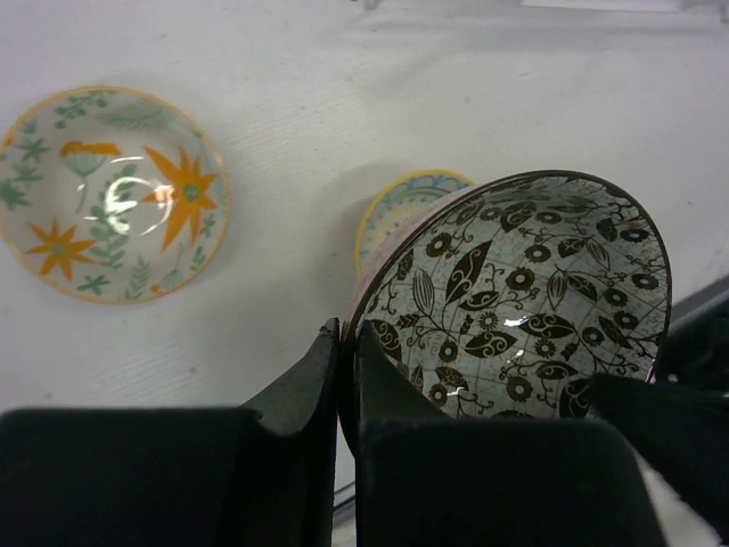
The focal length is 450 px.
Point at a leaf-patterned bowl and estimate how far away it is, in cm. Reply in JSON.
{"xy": [115, 193], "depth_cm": 28.6}
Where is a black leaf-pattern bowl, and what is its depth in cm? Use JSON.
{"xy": [540, 291], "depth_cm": 18.6}
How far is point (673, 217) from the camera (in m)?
0.460
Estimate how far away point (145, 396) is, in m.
0.315
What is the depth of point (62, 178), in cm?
26.6
